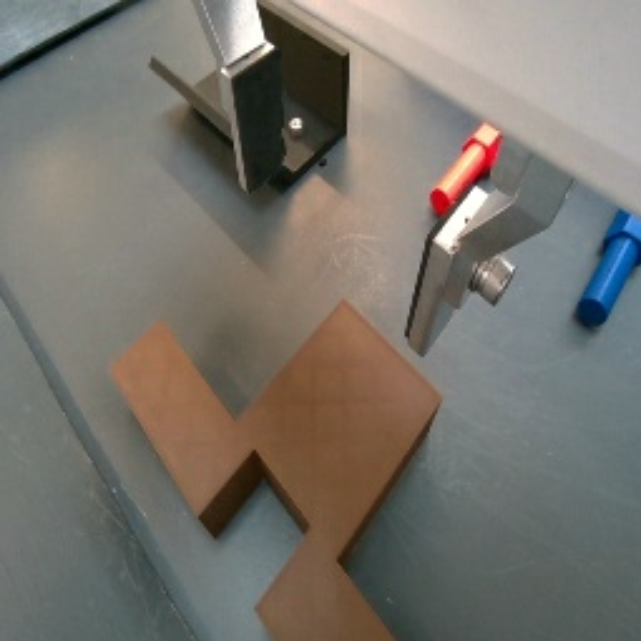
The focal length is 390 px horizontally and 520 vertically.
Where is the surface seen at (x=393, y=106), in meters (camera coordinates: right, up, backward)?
(0.058, 0.128, -0.313)

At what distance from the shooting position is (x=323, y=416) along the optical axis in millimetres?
171

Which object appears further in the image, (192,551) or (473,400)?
(473,400)

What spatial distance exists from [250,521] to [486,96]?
0.163 metres

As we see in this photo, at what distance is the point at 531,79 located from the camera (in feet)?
0.204

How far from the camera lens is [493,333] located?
0.223 meters

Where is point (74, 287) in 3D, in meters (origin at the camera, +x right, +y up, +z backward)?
(-0.155, 0.015, -0.242)

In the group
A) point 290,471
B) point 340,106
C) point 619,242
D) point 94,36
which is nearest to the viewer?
point 290,471

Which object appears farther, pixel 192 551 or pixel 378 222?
pixel 378 222

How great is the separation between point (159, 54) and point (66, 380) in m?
0.251

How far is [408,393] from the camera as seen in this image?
6.89 inches

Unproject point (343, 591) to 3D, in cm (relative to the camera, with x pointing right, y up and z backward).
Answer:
(0.8, -7.4, -14.2)

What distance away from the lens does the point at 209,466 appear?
0.532ft

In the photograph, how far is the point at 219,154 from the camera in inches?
11.53

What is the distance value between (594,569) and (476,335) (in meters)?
0.096

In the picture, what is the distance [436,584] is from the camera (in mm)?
170

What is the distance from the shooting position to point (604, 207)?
0.862 ft

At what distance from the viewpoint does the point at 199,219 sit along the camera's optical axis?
0.867 feet

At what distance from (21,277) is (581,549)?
331mm

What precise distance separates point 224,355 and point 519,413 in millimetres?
158

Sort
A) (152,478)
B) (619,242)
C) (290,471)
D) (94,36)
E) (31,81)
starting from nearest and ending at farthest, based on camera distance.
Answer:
1. (290,471)
2. (152,478)
3. (619,242)
4. (31,81)
5. (94,36)

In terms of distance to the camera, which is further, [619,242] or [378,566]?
[619,242]

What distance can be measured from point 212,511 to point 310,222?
15.2 centimetres
